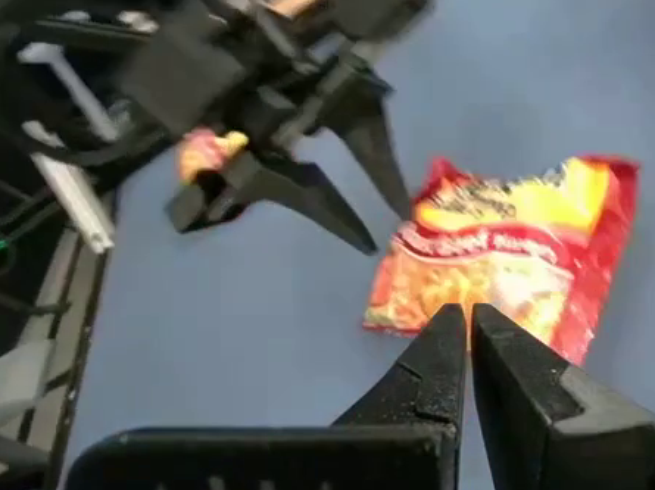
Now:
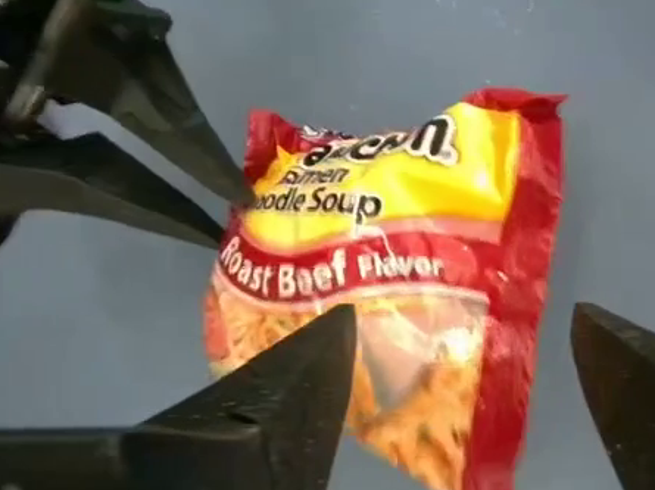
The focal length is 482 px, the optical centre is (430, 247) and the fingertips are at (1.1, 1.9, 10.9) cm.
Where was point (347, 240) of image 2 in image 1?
[490, 228]
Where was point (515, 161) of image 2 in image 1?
[603, 198]
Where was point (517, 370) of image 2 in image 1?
[583, 322]
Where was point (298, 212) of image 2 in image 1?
[458, 212]
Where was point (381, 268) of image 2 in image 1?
[510, 245]
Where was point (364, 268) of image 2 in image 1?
[499, 244]
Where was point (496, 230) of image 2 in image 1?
[584, 237]
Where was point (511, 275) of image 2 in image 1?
[589, 265]
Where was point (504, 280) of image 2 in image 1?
[584, 267]
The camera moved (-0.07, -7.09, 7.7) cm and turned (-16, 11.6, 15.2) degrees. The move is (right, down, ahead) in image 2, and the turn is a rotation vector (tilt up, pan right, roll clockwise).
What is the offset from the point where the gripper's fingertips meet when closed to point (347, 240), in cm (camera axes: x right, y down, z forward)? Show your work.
Match in image 1: (490, 228)
Lens distortion: small
With the camera's turn undone = (490, 228) rotated by (16, -11.6, -15.2) degrees = (367, 87)
Parallax in y = 87 − 240 = -153 px
Pixels from centre = 87 − 247 = -160 px
Depth = (focal length × move down − pixels from centre × move ahead) / parallax = (482 × (-7.09) − (-160) × 7.7) / (-153) = (-3417.38 − (-1232)) / (-153) = -2185.38 / (-153) = 14.3 cm
Right of the camera = (x − centre x) × depth / focal length = (347 − 430) × 14.3 / 482 = -2.5 cm
Down from the camera = (y − centre y) × depth / focal length = (240 − 247) × 14.3 / 482 = -0.2 cm
Offset = (right, down, depth) − fingertips = (-2.5, -0.2, 14.3) − (1.1, 1.9, 10.9) = (-3.6, -2.1, 3.4) cm
Would closing now pinch that exact spot? no
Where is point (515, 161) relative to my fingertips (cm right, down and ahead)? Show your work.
Match in image 1: (603, 198)
Lens distortion: small
With the camera's turn undone = (603, 198) rotated by (16, -11.6, -15.2) degrees = (471, 28)
Parallax in y = 28 − 161 = -133 px
Pixels from centre = 28 − 247 = -219 px
Depth = (focal length × move down − pixels from centre × move ahead) / parallax = (482 × (-7.09) − (-219) × 7.7) / (-133) = (-3417.38 − (-1686.3)) / (-133) = -1731.08 / (-133) = 13.0 cm
Right of the camera = (x − centre x) × depth / focal length = (515 − 430) × 13.0 / 482 = 2.3 cm
Down from the camera = (y − centre y) × depth / focal length = (161 − 247) × 13.0 / 482 = -2.3 cm
Offset = (right, down, depth) − fingertips = (2.3, -2.3, 13.0) − (1.1, 1.9, 10.9) = (1.2, -4.2, 2.1) cm
Would closing now pinch that exact spot? no
